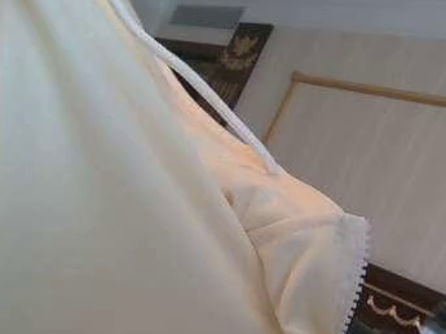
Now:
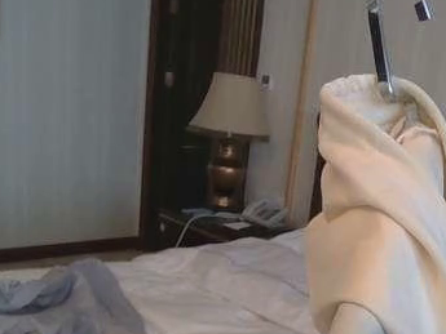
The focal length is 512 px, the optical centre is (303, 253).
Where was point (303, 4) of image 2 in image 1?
[268, 118]
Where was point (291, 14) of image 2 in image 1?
[255, 123]
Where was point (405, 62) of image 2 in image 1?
[341, 192]
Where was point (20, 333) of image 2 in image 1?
out of view
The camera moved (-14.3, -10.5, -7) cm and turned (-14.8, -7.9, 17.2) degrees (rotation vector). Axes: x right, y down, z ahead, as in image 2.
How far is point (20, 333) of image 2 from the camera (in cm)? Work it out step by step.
In image 1: out of view, so can't triangulate
Depth by eye ≈ 101.0 cm
